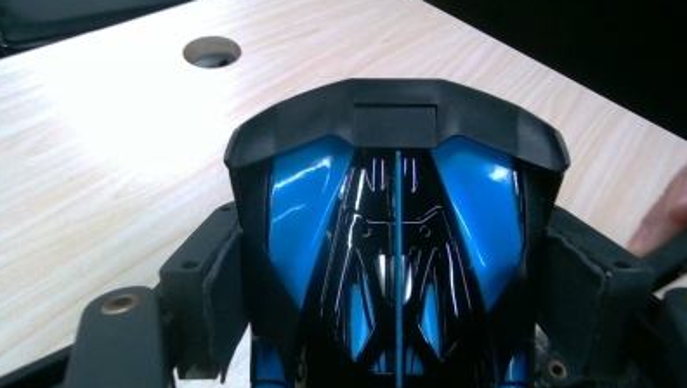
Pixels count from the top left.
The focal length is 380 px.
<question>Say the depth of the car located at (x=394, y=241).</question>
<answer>The depth is 2.9 inches.</answer>
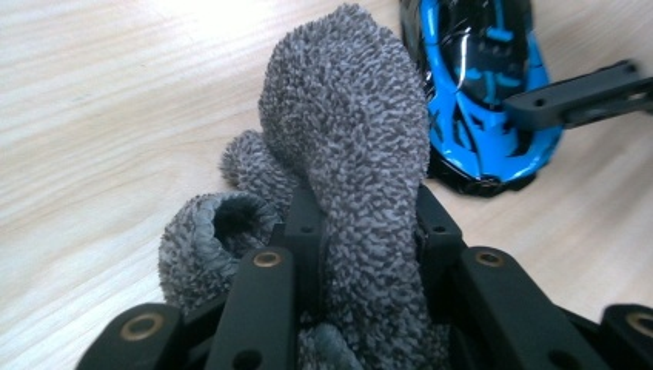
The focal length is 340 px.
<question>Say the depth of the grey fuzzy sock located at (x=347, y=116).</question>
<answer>The depth is 2.8 inches.</answer>
